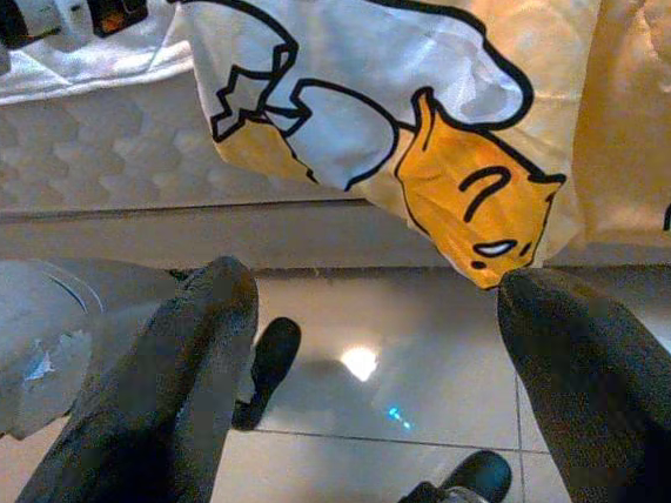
1. Can you tell if the surface at (x=447, y=190) is closer to the camera than the surface at (x=118, y=148)?
A: No
B: Yes
B
2. Give me the depth of the surface at (x=89, y=368).
A: 135 mm
B: 258 mm
B
3. How far from the camera would you say the surface at (x=386, y=89) is?
A: 547 mm
B: 163 mm
C: 1001 mm
D: 298 mm
D
